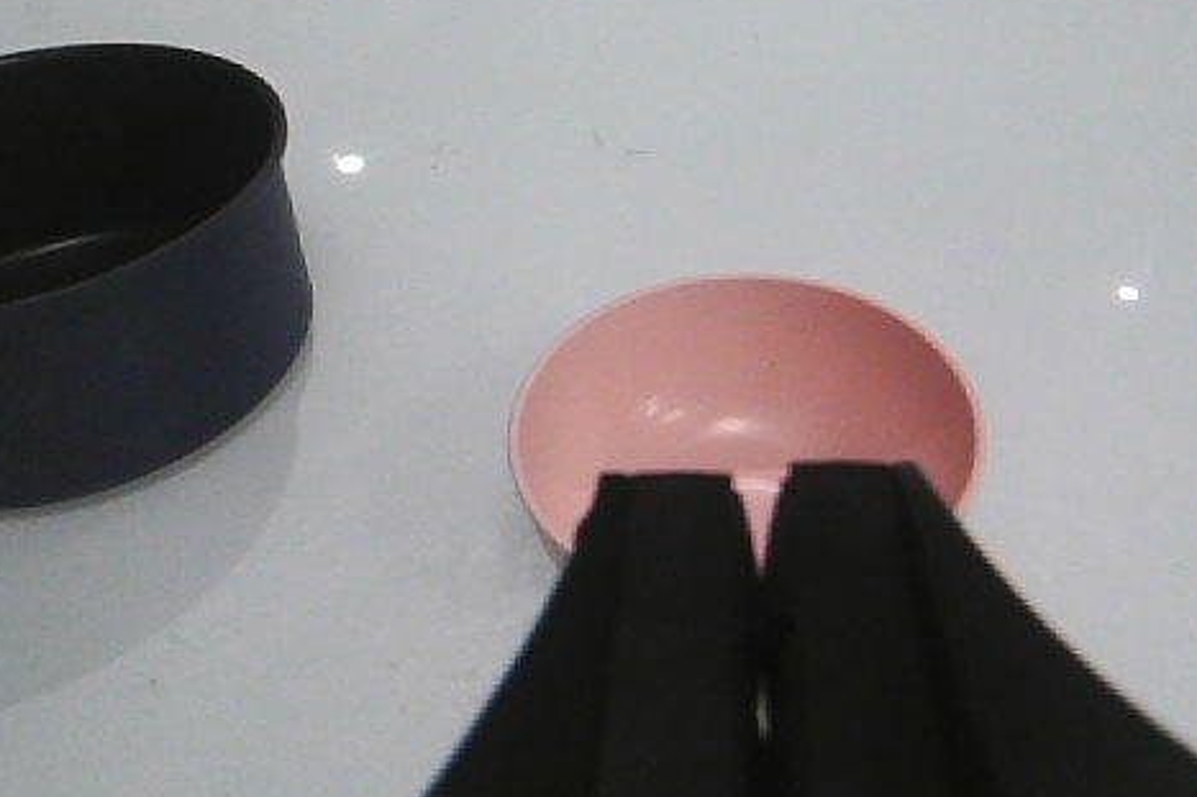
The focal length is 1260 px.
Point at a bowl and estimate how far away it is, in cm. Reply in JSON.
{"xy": [742, 377], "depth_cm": 40.5}
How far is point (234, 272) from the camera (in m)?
0.410
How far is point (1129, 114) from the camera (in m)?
0.616
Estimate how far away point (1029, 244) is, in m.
0.525
